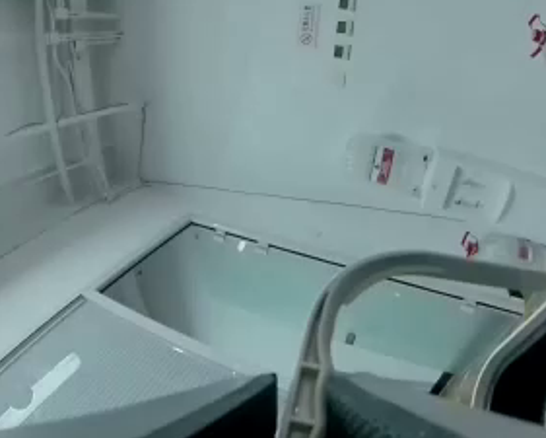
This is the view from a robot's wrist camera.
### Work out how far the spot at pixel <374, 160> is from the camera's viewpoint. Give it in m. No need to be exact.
Somewhere near 1.4m.

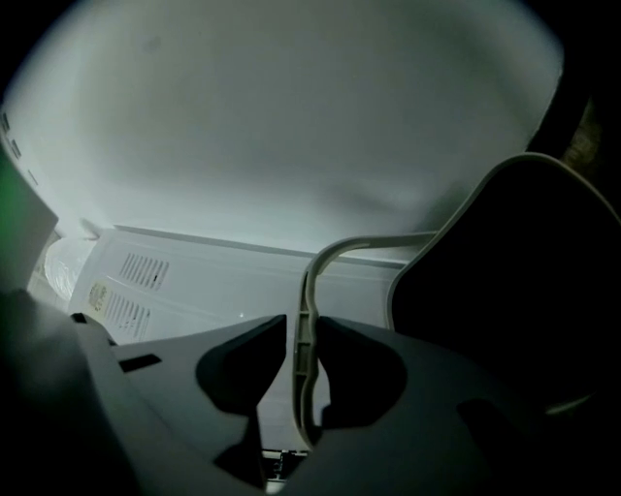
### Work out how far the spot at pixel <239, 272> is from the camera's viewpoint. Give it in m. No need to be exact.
Somewhere near 0.2m.

